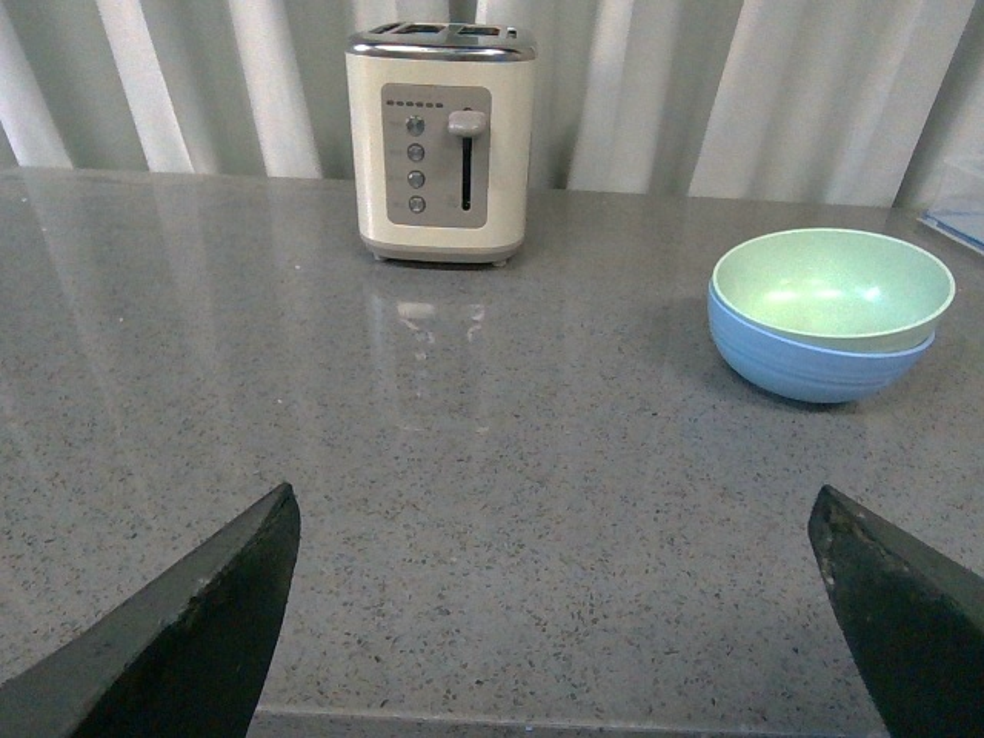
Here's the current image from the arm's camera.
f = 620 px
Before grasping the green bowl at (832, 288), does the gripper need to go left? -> no
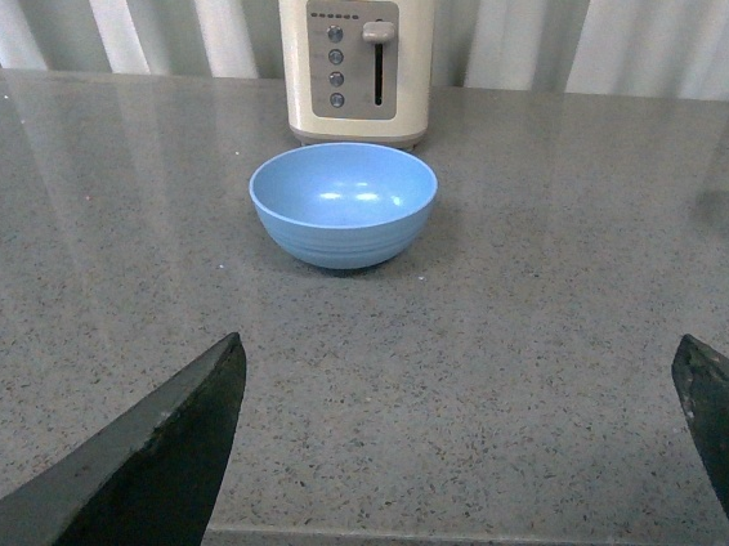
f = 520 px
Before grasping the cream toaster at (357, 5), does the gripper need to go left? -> yes
